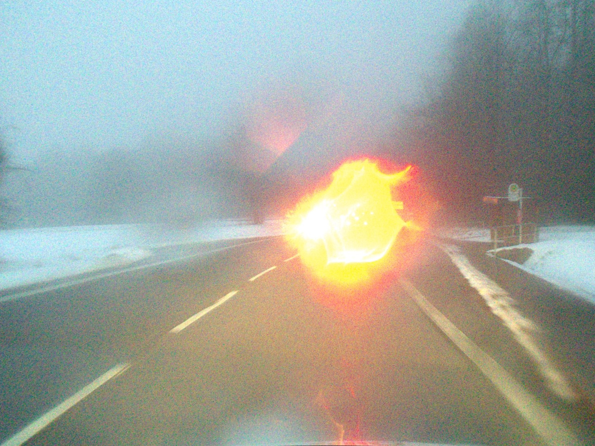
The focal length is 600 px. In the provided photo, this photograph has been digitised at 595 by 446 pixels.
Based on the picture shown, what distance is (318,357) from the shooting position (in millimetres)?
6612

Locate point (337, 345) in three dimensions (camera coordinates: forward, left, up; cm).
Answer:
(722, -48, -141)

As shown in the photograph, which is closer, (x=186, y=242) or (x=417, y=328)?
(x=417, y=328)

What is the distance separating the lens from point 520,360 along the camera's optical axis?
259 inches

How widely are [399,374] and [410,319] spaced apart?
3.41 m

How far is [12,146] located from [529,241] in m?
24.0

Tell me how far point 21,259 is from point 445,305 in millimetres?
18927

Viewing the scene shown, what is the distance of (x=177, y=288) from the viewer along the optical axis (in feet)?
40.3

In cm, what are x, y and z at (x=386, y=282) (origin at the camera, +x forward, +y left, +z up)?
(1427, -213, -136)

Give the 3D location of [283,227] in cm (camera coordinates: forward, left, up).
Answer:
(5469, 129, -40)

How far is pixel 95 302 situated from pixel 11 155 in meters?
10.9

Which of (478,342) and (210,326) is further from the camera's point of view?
(210,326)

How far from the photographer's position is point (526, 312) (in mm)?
9323

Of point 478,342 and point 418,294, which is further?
point 418,294

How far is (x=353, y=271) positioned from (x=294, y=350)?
10.2 metres

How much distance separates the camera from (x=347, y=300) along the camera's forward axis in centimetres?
1115

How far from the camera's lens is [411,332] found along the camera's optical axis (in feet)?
27.0

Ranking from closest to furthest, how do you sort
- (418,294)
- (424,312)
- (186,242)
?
(424,312) < (418,294) < (186,242)

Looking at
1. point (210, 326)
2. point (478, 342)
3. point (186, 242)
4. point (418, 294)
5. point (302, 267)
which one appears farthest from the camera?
point (186, 242)

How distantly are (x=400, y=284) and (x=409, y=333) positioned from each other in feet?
18.7

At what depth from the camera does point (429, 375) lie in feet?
19.5

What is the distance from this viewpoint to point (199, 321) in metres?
8.49

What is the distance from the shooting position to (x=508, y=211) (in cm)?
3062
